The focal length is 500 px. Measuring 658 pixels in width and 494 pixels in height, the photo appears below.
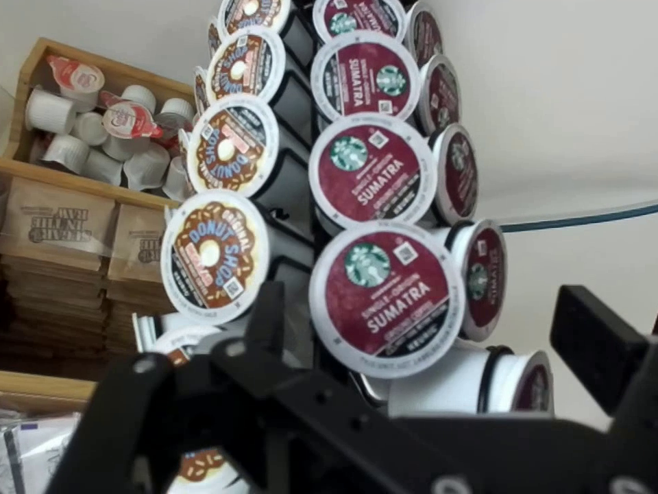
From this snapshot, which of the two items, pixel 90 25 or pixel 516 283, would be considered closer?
pixel 90 25

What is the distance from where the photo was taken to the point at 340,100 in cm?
21.9

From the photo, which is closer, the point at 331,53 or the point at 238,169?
the point at 238,169

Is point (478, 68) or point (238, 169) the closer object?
point (238, 169)

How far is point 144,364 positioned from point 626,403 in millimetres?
93

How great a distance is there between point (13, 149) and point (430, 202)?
34.3 cm

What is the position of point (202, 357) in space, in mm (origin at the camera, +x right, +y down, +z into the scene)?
(-30, 26, 119)

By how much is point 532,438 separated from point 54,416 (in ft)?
0.854

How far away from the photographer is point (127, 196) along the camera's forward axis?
0.346 meters

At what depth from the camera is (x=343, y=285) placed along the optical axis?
0.533ft

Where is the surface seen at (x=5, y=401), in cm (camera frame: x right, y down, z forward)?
(-16.6, 7.9, 25.7)

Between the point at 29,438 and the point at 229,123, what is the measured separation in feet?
0.658

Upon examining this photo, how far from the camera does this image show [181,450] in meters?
0.114

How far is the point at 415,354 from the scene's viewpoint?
154mm

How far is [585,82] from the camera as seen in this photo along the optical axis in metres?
0.437

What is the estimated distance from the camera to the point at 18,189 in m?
0.326

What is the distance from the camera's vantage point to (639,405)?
0.297 ft

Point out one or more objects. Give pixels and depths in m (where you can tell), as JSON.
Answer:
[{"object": "dark red Sumatra pod", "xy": [389, 296], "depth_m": 0.159}, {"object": "cable", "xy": [608, 216]}, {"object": "brown Donut Shop pod", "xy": [214, 256], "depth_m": 0.182}]
